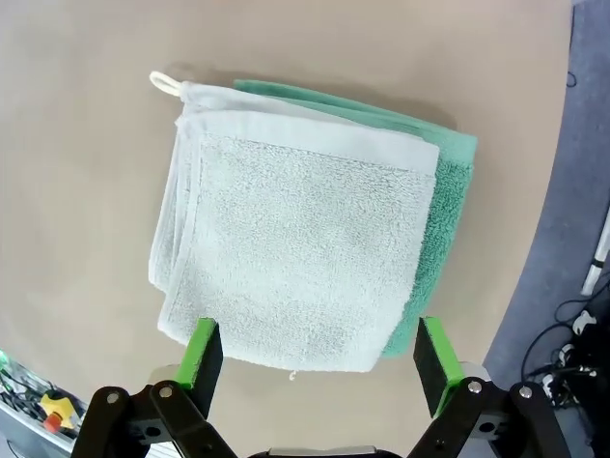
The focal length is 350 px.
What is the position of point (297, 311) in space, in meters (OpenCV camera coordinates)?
(-0.005, 0.053, 0.222)

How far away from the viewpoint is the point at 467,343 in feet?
0.92

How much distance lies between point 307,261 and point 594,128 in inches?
50.43

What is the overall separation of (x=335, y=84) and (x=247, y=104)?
0.07 meters

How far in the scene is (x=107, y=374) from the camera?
367 millimetres

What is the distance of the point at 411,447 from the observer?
0.33 meters

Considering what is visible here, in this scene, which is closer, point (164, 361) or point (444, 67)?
point (444, 67)

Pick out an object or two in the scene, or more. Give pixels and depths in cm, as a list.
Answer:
- cream towel (295, 263): 21.4 cm
- green towel (446, 205): 21.6 cm

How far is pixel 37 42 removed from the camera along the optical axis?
10.15 inches

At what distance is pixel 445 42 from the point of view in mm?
215

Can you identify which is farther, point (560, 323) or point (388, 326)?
point (560, 323)

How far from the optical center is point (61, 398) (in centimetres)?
59.3

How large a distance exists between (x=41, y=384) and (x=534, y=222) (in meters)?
1.02

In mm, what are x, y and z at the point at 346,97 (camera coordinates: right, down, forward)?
(29, -95, 239)

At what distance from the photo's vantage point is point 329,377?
31.0 centimetres

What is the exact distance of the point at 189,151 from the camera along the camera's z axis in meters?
0.21

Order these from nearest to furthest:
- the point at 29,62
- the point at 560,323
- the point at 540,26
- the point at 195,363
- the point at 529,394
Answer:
the point at 529,394 → the point at 195,363 → the point at 540,26 → the point at 29,62 → the point at 560,323

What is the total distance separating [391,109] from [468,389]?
200 millimetres
